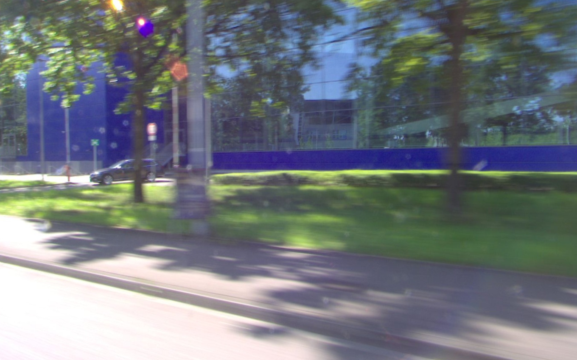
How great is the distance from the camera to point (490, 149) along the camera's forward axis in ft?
92.0

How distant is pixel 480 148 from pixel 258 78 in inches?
693

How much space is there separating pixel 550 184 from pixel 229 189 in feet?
37.5

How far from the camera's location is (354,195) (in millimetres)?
14398

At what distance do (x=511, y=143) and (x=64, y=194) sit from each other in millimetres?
25852

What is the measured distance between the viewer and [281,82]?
17763mm

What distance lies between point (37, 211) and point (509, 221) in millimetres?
12106

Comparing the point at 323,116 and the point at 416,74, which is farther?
the point at 323,116

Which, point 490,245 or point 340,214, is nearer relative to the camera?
point 490,245

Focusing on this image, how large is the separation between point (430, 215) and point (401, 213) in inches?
43.7

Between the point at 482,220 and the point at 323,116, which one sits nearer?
the point at 482,220

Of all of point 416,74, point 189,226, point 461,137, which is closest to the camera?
point 189,226

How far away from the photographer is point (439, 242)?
6.19m

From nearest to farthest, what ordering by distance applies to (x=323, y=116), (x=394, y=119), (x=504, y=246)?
(x=504, y=246), (x=323, y=116), (x=394, y=119)

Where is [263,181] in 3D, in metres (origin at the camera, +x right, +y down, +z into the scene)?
(-1.19, 0.07, 19.40)

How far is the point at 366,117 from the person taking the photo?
47.5 meters

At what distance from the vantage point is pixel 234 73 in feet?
40.6

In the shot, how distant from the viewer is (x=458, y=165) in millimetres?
9276

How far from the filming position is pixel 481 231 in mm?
7997

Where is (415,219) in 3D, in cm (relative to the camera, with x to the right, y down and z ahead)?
(291, 87, 992)

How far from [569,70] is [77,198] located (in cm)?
1518

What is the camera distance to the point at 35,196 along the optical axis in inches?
573

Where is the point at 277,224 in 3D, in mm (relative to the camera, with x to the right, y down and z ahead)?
(-236, 831, 8232)
